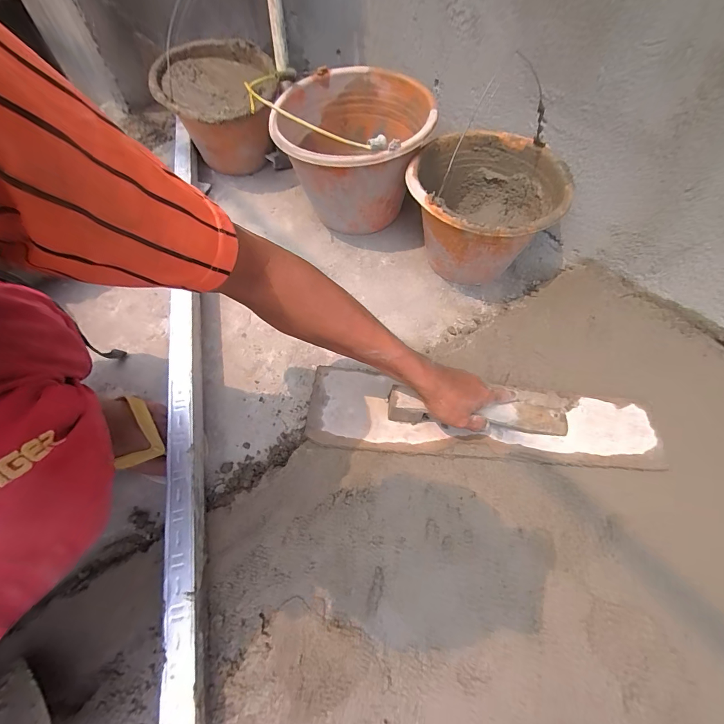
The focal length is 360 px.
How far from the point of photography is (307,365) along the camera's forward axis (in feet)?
1.967

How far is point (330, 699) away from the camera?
38.6 cm

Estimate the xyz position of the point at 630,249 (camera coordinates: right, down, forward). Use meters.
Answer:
(0.444, -0.186, 0.598)

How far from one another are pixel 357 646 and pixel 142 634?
240mm

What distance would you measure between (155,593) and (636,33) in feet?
2.951

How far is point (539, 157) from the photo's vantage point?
0.595 metres

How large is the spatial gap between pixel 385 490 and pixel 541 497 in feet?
0.658

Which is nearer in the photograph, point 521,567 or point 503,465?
point 521,567

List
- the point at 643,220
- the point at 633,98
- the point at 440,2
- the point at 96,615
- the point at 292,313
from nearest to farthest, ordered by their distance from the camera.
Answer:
1. the point at 292,313
2. the point at 96,615
3. the point at 633,98
4. the point at 643,220
5. the point at 440,2

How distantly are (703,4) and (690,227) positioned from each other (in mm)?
253

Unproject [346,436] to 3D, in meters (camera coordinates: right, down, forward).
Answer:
(-0.022, 0.103, 0.503)

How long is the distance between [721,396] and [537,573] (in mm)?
411

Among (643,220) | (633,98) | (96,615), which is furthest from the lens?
(643,220)

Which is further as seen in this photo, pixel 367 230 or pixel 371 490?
pixel 367 230

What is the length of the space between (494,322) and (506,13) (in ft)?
1.540

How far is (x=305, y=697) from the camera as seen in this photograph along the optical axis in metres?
0.385

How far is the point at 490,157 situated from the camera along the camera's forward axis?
64.1 cm

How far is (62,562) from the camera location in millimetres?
198

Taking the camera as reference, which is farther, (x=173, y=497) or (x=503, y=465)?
(x=503, y=465)

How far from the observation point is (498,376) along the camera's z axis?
0.555 meters

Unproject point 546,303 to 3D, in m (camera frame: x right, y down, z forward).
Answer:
(0.313, -0.100, 0.615)

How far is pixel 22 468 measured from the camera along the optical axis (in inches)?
7.08

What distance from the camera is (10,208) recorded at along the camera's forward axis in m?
0.182
